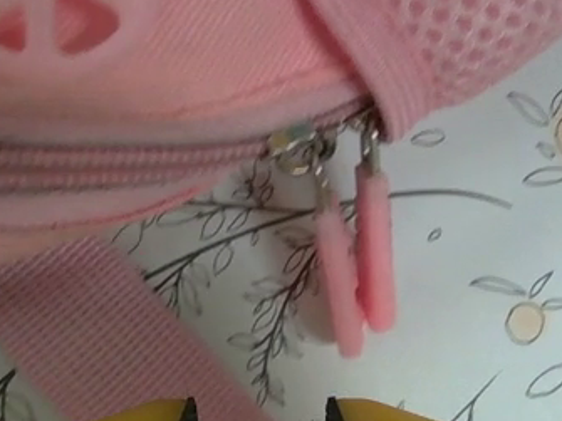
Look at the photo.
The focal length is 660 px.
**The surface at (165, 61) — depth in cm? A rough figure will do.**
8

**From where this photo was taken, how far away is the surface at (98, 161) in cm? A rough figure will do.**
9

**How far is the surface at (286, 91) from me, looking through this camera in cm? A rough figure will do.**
10

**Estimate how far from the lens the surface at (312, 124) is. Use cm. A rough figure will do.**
10

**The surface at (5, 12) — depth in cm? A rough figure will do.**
7

